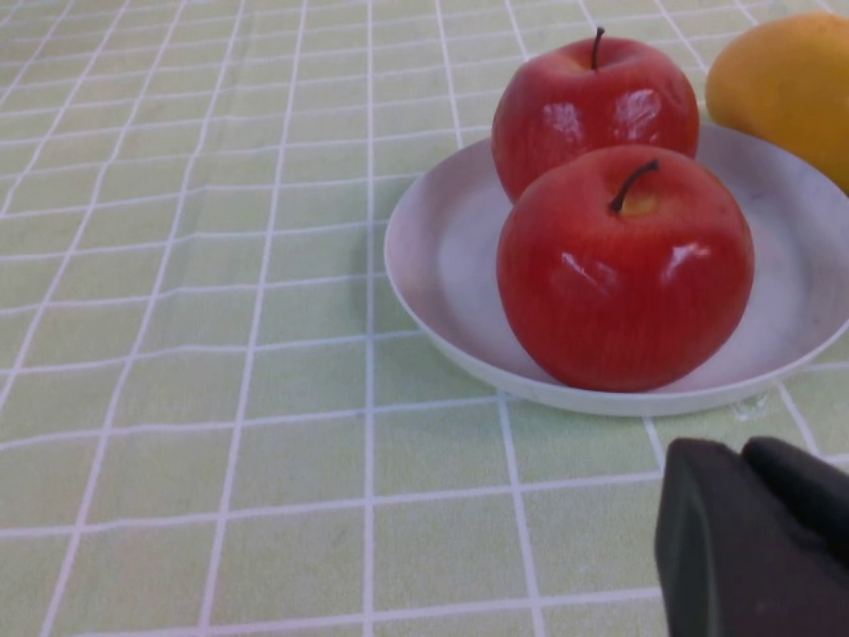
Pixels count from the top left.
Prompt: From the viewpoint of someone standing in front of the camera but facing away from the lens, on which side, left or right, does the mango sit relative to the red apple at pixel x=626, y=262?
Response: right

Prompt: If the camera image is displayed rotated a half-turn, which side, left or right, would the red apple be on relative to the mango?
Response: right

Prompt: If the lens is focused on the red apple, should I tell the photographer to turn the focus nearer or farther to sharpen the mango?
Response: farther

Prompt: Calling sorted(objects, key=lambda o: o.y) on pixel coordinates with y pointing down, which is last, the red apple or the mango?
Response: the red apple

